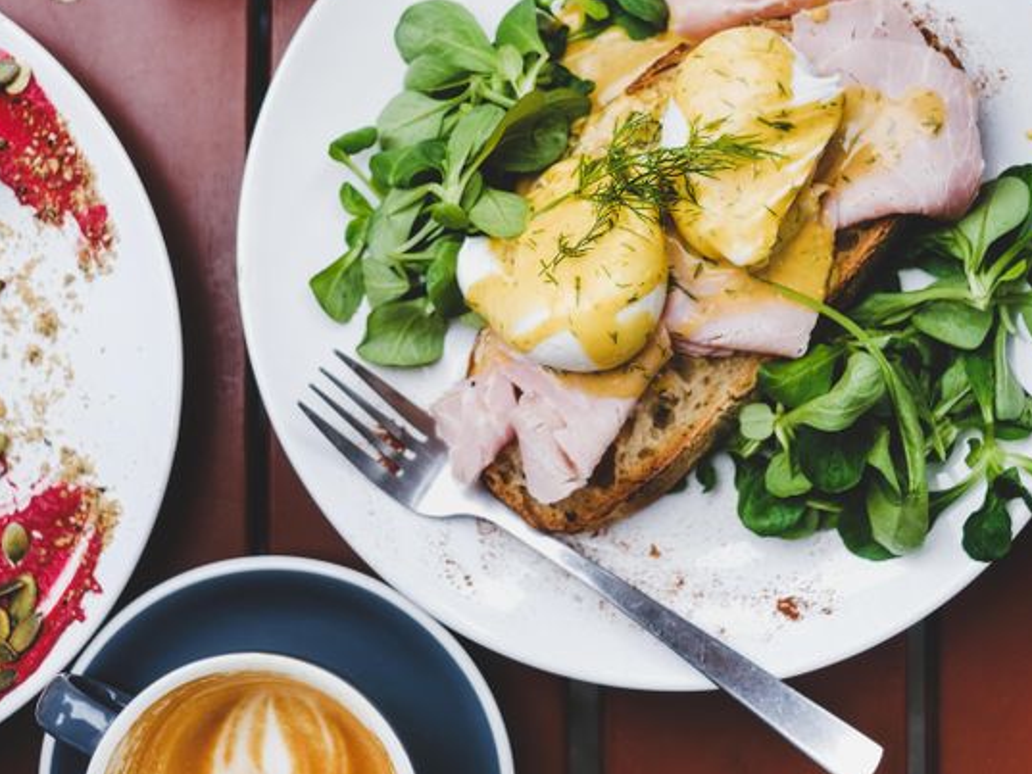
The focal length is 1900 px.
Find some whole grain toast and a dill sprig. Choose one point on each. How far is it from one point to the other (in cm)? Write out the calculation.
Whole grain toast: pixel (671, 402), depth ≈ 56.6 cm
Dill sprig: pixel (646, 177), depth ≈ 53.3 cm
Difference in the image plane ≈ 6.4 cm
Depth difference = 56.6 − 53.3 = 3.3 cm
Distance = √(difference in the image plane² + depth difference²) = √(6.4² + 3.3²) = 7.2 cm
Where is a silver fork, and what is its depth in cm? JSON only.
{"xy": [444, 496], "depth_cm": 56.7}
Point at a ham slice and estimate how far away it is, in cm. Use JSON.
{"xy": [533, 421], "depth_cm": 55.2}
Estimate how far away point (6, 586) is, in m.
0.587
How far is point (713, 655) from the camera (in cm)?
55.4
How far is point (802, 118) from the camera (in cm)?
52.7
